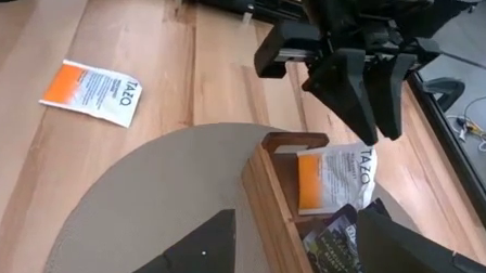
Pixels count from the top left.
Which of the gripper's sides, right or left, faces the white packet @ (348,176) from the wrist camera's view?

Right.

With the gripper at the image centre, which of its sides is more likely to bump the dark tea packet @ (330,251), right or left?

Right.

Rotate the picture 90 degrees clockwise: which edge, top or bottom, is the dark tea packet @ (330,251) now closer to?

Bottom.

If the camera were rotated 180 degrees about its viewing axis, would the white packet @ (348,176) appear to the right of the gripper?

No.

